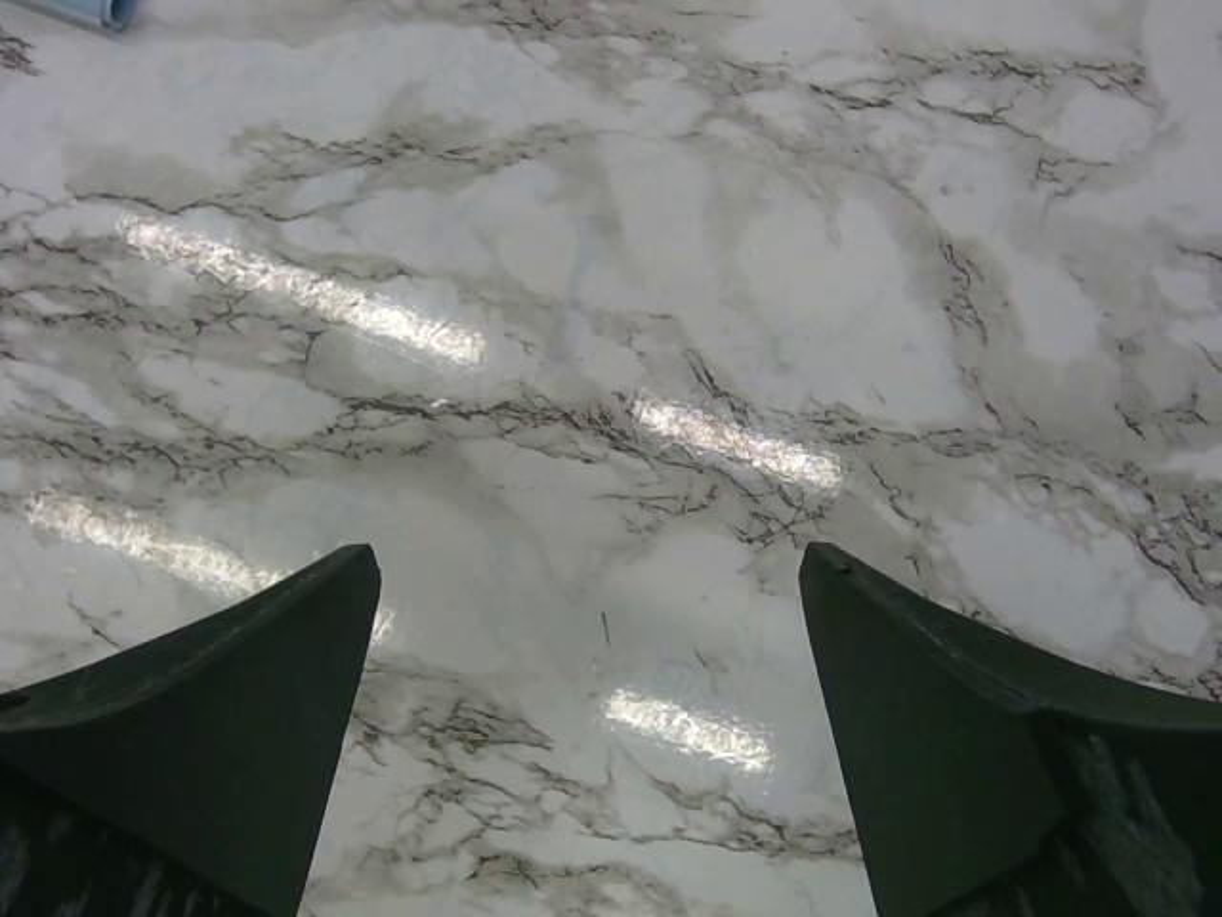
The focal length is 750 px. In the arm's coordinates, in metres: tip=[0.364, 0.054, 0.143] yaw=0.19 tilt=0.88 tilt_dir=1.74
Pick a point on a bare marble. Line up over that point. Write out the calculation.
Bare marble: pixel (579, 304)
Going straight down, the gripper lands at: (591, 517)
Offset right in the image ≈ -0.003 m
Offset up in the image ≈ 0.078 m
Image right, in the arm's axes = (cos(yaw), sin(yaw)) = (cos(0.19), sin(0.19)) = (0.982, 0.189)
Image up, in the arm's axes = (-sin(yaw), cos(yaw)) = (-0.189, 0.982)
Move = offset right * image right + offset up * image up = -0.003 * (0.982, 0.189) + 0.078 * (-0.189, 0.982) = (-0.018, 0.076) m
Target = tip + move = (0.364, 0.054) + (-0.018, 0.076) = (0.346, 0.130) m
Distance to move = sqrt((-0.018)^2 + 0.076^2) = 0.078 m
Lined up before the move (within 0.02 m)? 0.078 >= 0.02, so no
